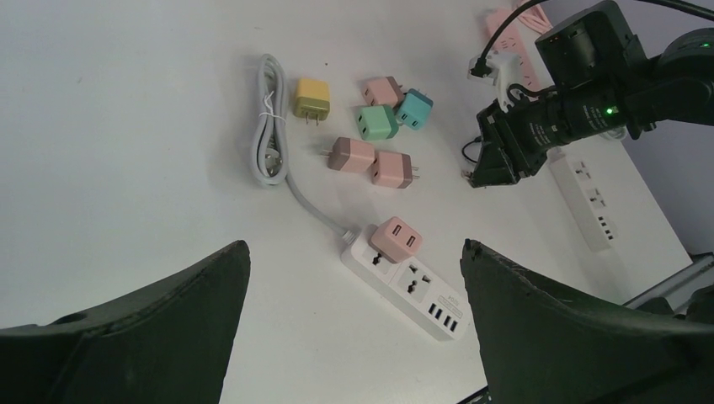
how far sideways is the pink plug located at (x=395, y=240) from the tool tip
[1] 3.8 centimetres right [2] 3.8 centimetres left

1

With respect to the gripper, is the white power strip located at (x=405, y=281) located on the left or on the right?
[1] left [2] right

2

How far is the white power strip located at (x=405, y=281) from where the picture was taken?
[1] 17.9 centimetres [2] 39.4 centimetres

2

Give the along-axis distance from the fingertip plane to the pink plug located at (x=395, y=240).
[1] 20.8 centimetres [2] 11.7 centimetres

2

